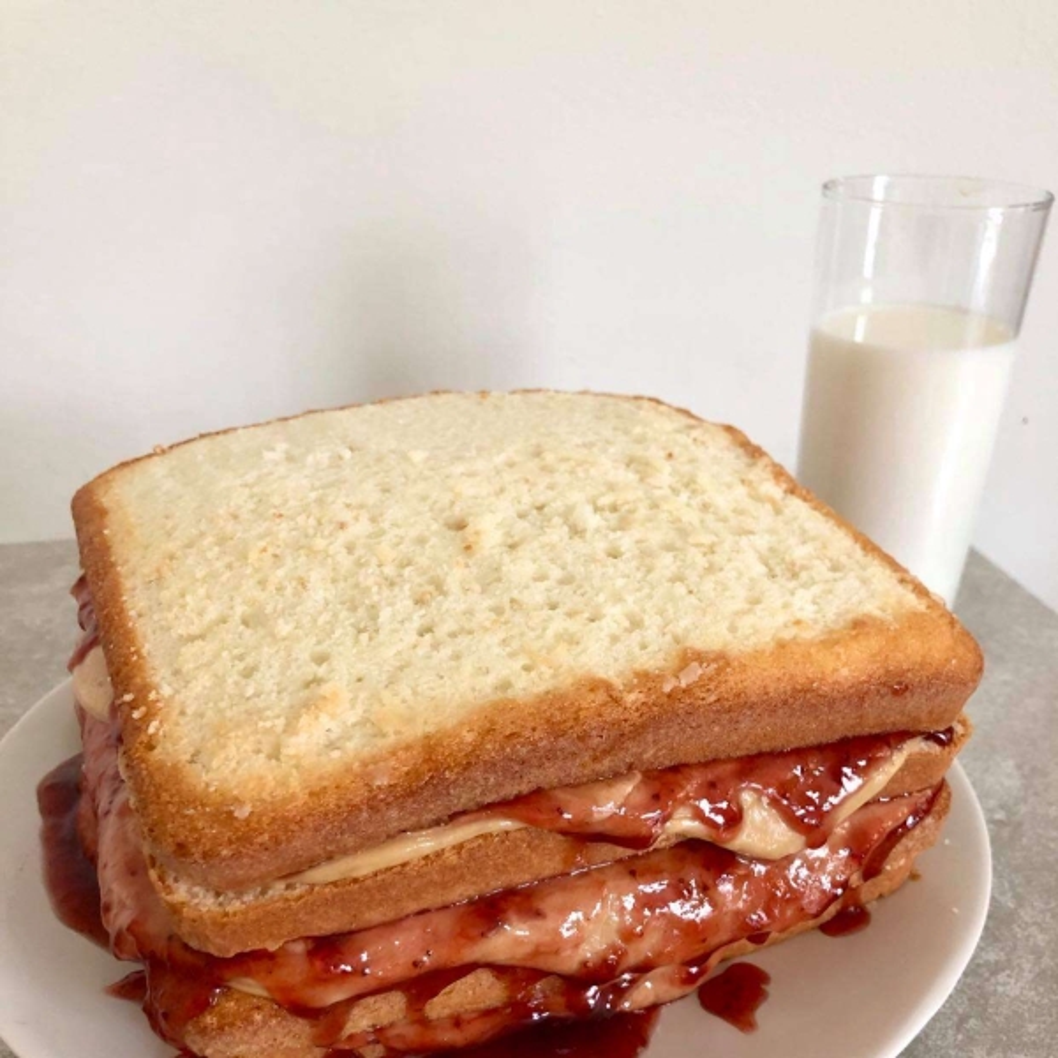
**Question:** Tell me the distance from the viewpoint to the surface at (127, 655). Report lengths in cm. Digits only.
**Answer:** 36.0

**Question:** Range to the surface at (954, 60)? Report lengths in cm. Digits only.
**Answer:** 57.3

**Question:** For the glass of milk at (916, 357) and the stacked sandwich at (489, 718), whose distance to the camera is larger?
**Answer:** glass of milk

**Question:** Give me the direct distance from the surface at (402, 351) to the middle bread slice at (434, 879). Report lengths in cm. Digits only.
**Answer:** 29.1

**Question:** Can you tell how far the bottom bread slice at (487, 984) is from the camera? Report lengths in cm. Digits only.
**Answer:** 34.6

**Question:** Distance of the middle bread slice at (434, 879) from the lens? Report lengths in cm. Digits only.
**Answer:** 33.5

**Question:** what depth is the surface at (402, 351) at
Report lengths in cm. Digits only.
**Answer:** 58.7

